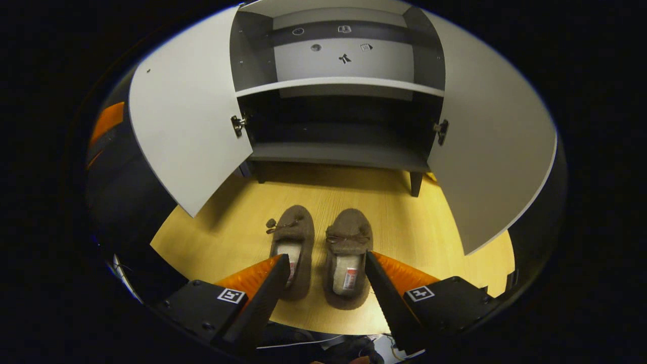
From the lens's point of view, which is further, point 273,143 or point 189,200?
point 273,143

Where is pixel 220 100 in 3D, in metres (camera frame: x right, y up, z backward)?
(-0.225, 0.210, -0.250)

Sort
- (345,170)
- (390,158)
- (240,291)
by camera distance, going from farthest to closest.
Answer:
1. (345,170)
2. (390,158)
3. (240,291)

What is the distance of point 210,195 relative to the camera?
0.920ft

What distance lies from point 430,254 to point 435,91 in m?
0.38

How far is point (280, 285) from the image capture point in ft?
0.36

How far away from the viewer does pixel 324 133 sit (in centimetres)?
49.8

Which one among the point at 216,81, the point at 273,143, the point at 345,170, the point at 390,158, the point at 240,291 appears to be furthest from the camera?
the point at 345,170

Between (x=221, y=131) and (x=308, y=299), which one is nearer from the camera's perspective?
(x=308, y=299)

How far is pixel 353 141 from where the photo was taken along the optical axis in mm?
442

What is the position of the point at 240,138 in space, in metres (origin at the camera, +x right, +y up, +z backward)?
(-0.212, 0.135, -0.356)

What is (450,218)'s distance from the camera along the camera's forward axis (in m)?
0.34

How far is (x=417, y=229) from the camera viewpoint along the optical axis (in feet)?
1.08

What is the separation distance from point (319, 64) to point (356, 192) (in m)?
0.52

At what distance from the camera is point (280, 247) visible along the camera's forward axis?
0.27 m

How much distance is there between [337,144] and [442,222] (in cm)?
37.1

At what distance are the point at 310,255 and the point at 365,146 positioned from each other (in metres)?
0.33

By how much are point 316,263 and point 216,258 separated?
24.2 centimetres

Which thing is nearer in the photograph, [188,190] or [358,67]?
[188,190]

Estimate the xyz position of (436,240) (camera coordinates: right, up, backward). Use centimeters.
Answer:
(26.5, -14.6, -29.6)

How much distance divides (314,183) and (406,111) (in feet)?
1.46

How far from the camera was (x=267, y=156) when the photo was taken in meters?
0.40

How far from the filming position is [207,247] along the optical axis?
0.30 metres
